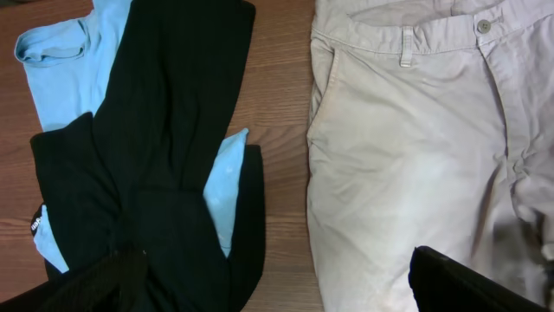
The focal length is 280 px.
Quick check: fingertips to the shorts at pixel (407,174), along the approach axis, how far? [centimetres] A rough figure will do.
25 centimetres.
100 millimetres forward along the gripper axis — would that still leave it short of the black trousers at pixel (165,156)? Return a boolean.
True
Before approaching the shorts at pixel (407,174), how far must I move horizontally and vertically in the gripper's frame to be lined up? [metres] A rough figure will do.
Right 0.17 metres; down 0.11 metres.
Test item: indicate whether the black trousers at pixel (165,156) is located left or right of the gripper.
Left.
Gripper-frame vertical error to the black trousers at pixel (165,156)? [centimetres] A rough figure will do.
Down 10 centimetres.
